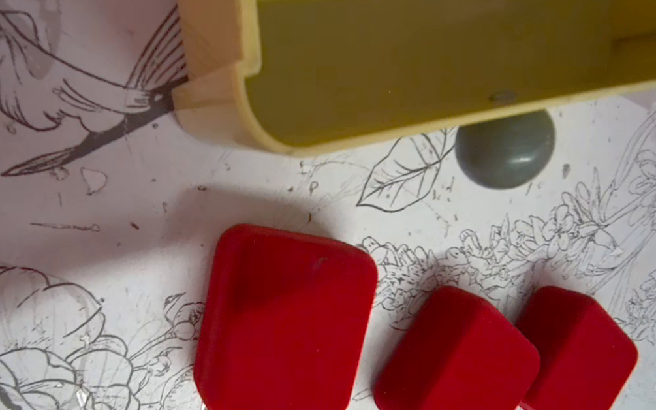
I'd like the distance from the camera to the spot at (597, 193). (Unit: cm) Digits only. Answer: 23.9
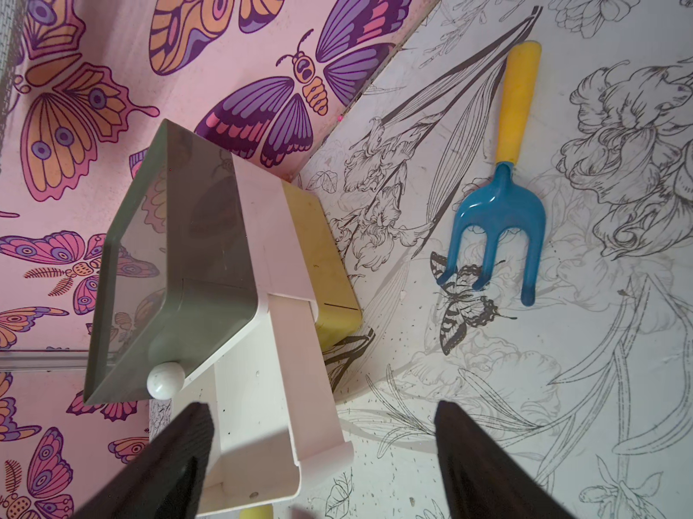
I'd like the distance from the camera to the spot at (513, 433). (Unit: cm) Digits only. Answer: 23.9
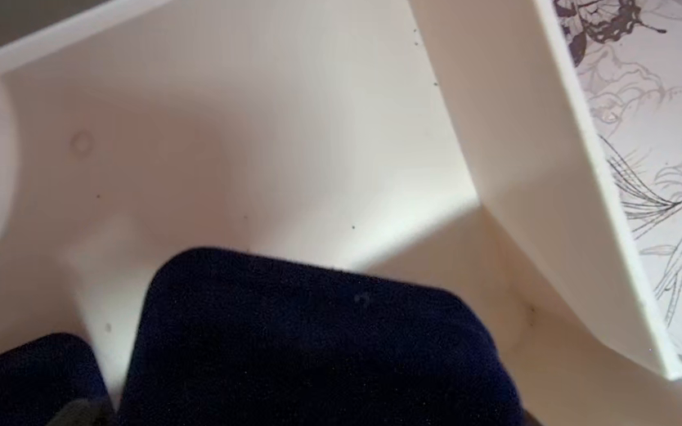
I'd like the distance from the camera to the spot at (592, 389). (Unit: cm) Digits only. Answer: 13.5
